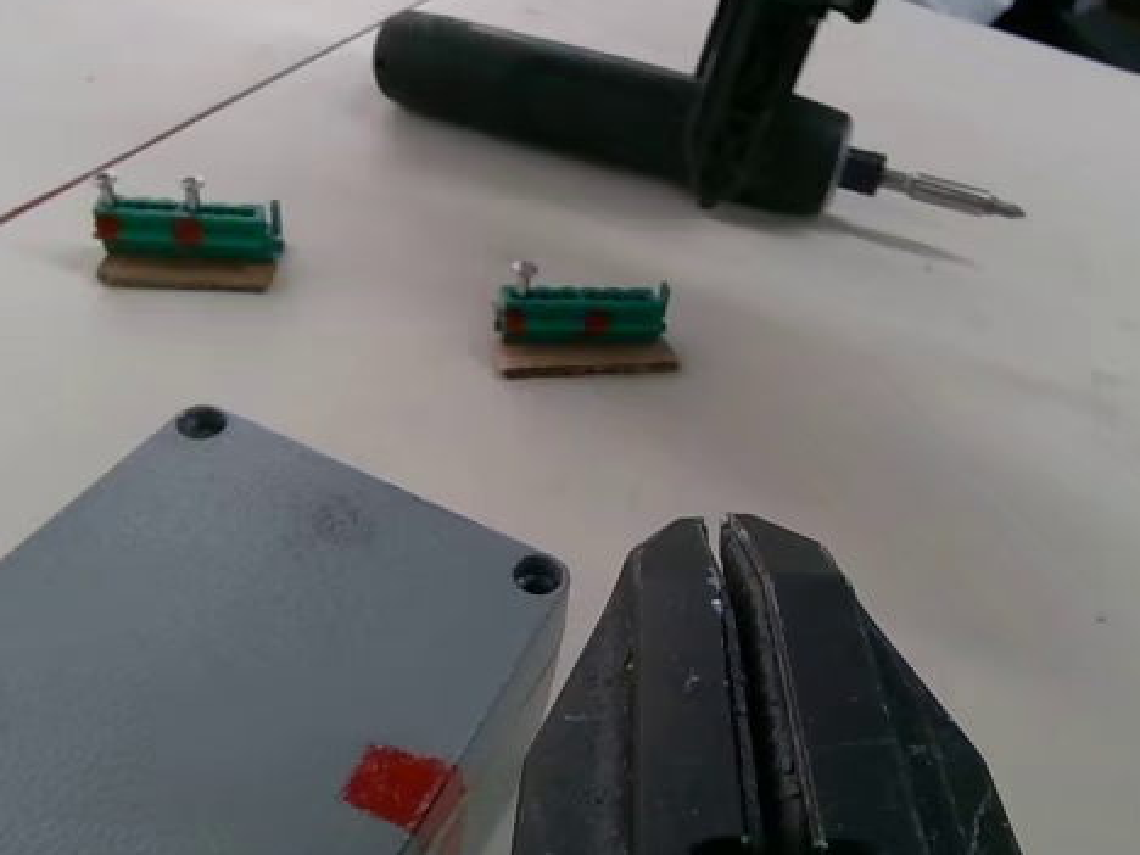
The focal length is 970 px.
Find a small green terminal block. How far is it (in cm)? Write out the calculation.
Pixel: (140, 227)
Edges: (187, 256), (191, 178)
Apparent size = √((191 - 187)² + (256 - 178)²) = 78 px
Real size ≈ 2.1 cm
Distance = focal length · real size / apparent size = 970 · 2.1 / 78 = 26.1 cm
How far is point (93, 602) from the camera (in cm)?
13.0
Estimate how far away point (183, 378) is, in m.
0.24
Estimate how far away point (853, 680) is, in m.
0.07
